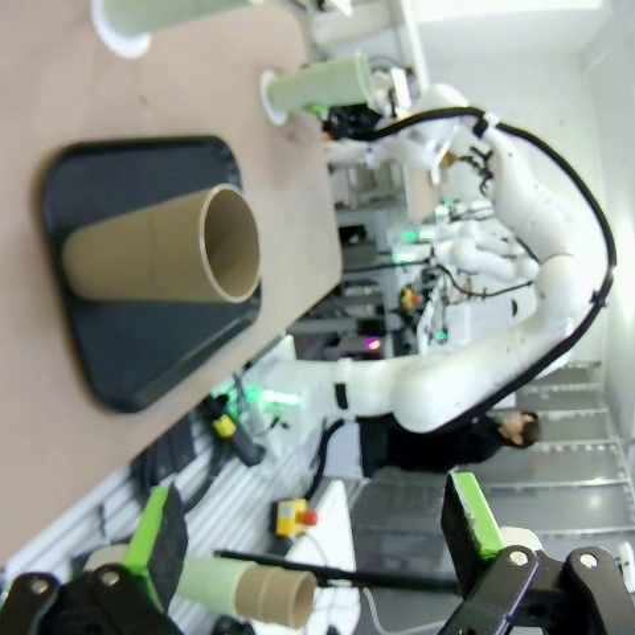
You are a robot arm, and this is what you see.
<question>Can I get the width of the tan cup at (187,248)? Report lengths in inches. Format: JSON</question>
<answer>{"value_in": 2.8}</answer>
